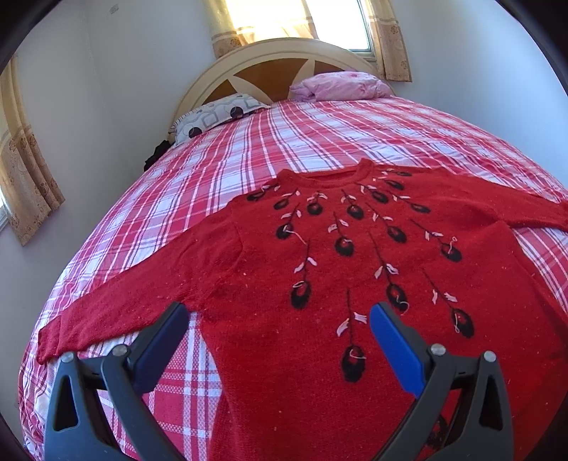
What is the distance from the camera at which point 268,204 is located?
310 mm

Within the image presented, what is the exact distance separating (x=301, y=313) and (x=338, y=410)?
87mm

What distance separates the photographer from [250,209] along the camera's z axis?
30.8 cm

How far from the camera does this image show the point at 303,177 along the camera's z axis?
0.336 meters

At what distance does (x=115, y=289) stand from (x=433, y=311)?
391mm

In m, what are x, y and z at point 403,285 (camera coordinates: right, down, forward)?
(0.113, 0.039, 0.168)

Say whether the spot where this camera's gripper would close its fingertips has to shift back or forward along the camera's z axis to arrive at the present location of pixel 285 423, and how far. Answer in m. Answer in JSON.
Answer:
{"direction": "back", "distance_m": 0.025}

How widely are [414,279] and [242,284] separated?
165mm

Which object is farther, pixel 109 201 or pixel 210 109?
pixel 109 201

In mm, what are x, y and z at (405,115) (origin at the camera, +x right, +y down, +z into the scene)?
(486, -481, 614)

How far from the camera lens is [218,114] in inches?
41.71

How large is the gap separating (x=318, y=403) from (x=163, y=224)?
1.238 feet

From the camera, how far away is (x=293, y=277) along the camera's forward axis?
0.206 m

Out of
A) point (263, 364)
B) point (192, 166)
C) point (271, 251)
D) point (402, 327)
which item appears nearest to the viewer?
point (402, 327)

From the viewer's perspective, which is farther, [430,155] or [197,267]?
[430,155]

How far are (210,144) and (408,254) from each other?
824 millimetres

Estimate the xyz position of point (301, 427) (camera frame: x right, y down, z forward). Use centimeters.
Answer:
(1.5, 12.2, 10.3)

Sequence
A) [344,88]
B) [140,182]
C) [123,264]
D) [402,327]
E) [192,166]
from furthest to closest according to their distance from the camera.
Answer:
1. [344,88]
2. [140,182]
3. [192,166]
4. [123,264]
5. [402,327]

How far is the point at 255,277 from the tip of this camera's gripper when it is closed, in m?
0.088

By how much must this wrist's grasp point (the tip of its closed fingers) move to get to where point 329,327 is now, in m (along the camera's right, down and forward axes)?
(0.041, 0.033, 0.029)

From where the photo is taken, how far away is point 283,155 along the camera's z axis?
455 mm

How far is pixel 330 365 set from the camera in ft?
0.445

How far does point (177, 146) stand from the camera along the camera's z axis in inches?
40.29

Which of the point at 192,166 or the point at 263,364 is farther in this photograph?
the point at 192,166

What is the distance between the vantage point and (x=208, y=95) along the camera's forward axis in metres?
1.322

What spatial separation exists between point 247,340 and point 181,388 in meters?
0.079

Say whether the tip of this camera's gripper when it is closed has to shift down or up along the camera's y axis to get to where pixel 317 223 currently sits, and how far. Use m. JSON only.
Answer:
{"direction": "up", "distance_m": 0.056}
